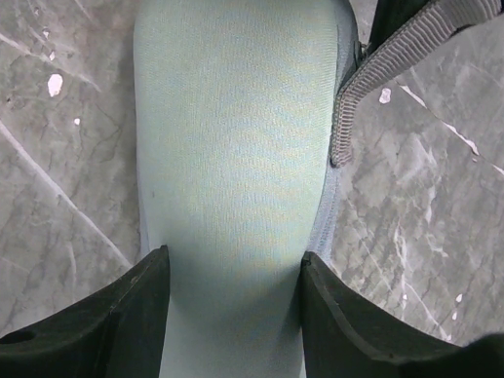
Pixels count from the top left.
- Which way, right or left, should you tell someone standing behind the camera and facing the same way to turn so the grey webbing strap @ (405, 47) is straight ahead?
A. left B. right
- B
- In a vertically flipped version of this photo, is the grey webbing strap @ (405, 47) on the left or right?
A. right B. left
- A
